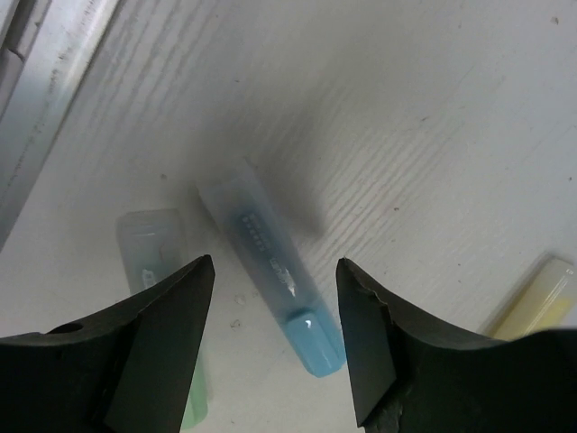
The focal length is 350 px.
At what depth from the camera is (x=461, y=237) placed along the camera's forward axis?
172mm

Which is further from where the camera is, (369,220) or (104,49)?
(369,220)

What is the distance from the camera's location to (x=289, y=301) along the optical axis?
16.1 centimetres

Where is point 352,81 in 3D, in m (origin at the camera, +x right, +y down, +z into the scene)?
(0.025, -0.054, 0.137)

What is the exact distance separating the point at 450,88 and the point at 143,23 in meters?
0.12

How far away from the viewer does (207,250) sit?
0.16 metres

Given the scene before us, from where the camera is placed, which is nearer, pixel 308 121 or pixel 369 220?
pixel 308 121

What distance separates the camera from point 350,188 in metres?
0.15

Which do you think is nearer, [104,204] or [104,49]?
[104,49]

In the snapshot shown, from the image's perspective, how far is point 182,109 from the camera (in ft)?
0.44

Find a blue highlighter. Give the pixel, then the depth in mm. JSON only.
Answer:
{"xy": [261, 243], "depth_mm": 147}

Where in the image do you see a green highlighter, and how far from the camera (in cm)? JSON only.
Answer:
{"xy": [153, 257], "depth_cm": 15.7}

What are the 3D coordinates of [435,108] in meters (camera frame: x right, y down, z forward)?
(0.061, -0.047, 0.145)

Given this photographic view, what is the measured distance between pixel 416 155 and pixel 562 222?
0.09 meters

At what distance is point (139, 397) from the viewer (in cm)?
7.6

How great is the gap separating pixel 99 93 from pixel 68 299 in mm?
95

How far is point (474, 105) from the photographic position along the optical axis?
0.15m

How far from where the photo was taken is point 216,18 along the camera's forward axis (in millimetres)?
123
